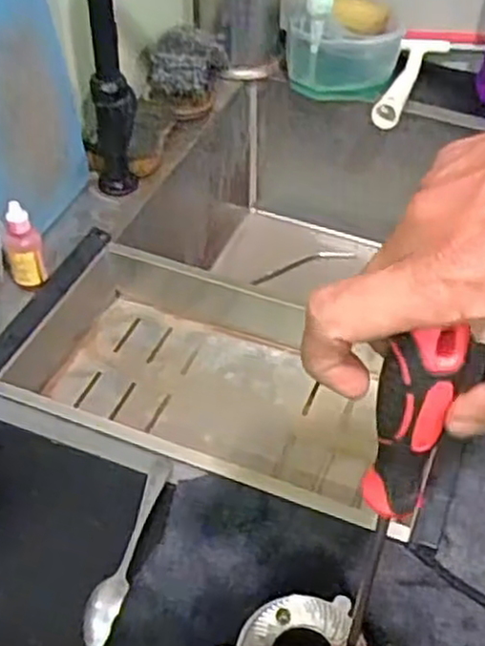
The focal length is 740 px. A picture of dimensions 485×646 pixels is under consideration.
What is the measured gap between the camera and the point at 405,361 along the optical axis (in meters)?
0.262

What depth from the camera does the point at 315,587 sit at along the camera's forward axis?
0.470 meters

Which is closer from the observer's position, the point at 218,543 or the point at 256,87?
the point at 218,543

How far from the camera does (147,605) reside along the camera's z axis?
0.463 metres

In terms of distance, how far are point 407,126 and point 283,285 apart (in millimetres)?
254

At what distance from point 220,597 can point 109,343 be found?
292 millimetres

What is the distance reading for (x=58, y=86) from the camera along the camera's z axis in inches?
27.75

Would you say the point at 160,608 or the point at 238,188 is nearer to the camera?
the point at 160,608

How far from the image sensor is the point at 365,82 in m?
0.909

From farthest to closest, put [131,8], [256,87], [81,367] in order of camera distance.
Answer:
[256,87], [131,8], [81,367]

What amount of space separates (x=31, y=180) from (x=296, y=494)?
0.378 meters

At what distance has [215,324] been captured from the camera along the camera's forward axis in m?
0.707

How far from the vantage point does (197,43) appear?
839 mm

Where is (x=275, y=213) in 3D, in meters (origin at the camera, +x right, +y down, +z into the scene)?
(0.047, -0.154, 1.062)

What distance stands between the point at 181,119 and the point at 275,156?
0.642 feet

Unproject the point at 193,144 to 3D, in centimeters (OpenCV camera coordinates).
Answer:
(-5.4, -19.8, 84.6)

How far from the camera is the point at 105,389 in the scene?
2.112ft

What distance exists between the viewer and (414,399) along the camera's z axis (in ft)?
0.872

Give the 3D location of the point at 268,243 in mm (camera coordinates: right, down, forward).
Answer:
(38, -111, 1058)

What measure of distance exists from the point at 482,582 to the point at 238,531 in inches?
6.63

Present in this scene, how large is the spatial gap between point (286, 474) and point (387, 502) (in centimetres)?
30.2

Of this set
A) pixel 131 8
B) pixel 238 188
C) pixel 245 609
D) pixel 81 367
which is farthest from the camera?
pixel 238 188

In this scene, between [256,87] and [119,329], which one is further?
[256,87]
